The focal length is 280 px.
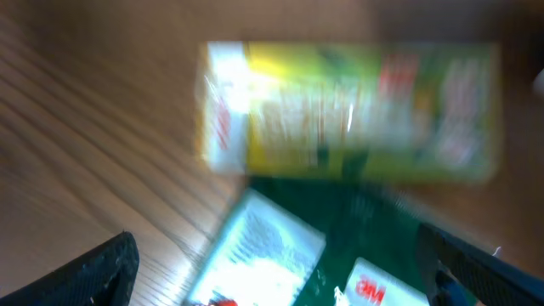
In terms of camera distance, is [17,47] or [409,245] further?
[17,47]

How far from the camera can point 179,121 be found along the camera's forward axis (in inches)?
6.45

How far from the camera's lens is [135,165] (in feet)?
0.538

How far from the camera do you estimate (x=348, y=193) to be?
6.11 inches

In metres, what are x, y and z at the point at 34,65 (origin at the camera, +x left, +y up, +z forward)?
(0.148, 0.054, 0.172)

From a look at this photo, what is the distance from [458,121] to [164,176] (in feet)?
0.564

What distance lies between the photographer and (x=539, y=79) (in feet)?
0.501

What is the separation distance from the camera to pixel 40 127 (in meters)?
0.169

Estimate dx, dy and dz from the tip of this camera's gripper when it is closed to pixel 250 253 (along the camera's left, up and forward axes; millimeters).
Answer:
(11, -23, 61)

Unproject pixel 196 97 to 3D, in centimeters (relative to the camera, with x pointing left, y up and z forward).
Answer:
(4.3, 3.2, 16.4)

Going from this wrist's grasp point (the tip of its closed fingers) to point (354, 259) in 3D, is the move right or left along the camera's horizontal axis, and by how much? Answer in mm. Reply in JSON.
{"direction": "right", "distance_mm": 48}

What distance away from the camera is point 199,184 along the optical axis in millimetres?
161

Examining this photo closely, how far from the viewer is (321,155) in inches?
6.20

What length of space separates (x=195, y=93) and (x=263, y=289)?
0.392 feet

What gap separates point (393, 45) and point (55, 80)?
206 millimetres

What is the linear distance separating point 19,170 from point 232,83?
14.2 centimetres

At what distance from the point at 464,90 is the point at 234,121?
0.133m

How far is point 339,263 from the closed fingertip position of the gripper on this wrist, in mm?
76

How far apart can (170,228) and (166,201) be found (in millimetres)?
16

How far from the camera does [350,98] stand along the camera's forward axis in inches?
6.24

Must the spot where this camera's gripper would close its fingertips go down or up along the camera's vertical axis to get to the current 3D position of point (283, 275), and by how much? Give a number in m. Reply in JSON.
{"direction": "down", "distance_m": 0.035}

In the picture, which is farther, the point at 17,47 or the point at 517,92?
the point at 17,47

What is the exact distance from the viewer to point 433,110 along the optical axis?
15.5cm

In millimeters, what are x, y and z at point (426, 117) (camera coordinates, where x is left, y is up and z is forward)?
(-89, 19, 156)
